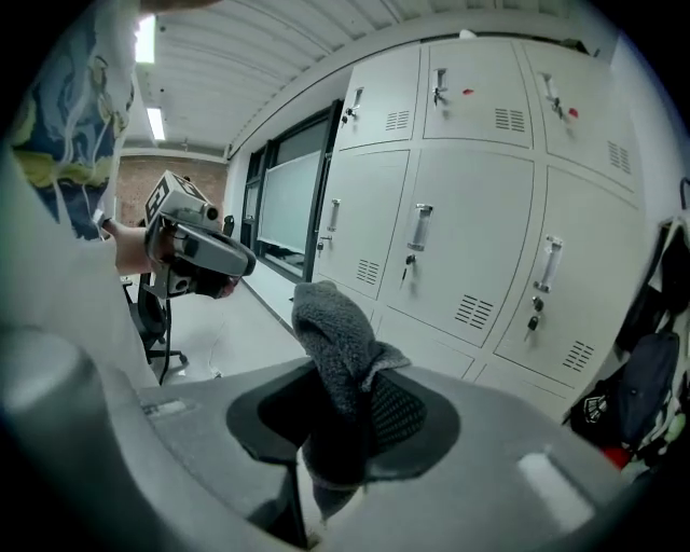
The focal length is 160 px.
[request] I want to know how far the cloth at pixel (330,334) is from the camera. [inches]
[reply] 3.3 inches
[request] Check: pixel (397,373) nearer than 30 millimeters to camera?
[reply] no
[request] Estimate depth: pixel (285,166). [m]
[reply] 2.224 meters
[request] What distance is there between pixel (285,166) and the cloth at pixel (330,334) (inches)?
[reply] 116.1 inches
